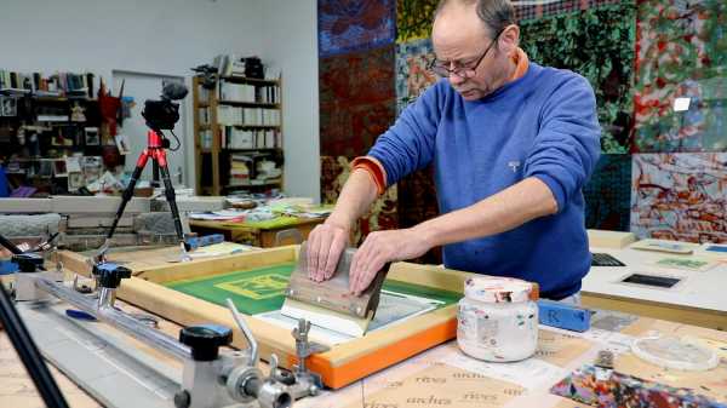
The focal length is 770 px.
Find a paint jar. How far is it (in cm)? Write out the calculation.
Position in the image: (498, 319)
Opposite edges: (493, 277), (503, 361)
Size in pixels = √((503 - 493)² + (361 - 277)²) = 85 px
Real size ≈ 13.9 cm
Depth = focal length × real size / size in pixels = 770 × 13.9 / 85 = 125.9 cm
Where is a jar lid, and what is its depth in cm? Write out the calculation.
Position in the image: (498, 289)
Opposite edges: (464, 287), (536, 292)
Size in pixels = √((536 - 464)² + (292 - 287)²) = 72 px
Real size ≈ 11.9 cm
Depth = focal length × real size / size in pixels = 770 × 11.9 / 72 = 127.3 cm
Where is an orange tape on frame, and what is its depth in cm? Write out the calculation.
Position in the image: (379, 356)
Opposite edges: (291, 365), (456, 331)
Size in pixels = √((456 - 291)² + (365 - 331)²) = 168 px
Real size ≈ 27.6 cm
Depth = focal length × real size / size in pixels = 770 × 27.6 / 168 = 126.5 cm
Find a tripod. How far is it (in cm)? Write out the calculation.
Position in the image: (169, 189)
Opposite edges: (102, 258), (159, 130)
Size in pixels = √((159 - 102)² + (258 - 130)²) = 140 px
Real size ≈ 46.2 cm
Depth = focal length × real size / size in pixels = 770 × 46.2 / 140 = 254.1 cm
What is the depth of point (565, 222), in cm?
172.0
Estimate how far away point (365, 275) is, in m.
1.397
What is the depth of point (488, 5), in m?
1.693
